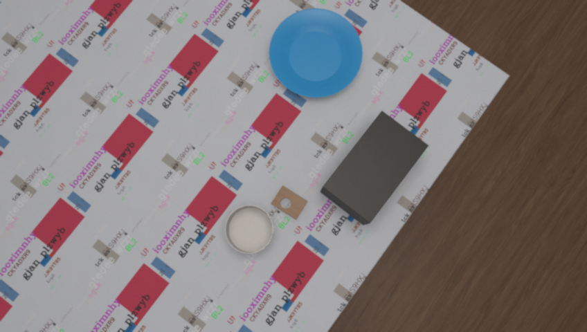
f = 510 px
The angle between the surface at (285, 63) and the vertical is 66 deg.
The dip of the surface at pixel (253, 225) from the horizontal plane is 0 deg.
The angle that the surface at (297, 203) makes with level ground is 0 deg.
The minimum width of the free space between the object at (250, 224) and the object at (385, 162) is 115 mm.
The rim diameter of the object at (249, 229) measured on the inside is 92 mm.
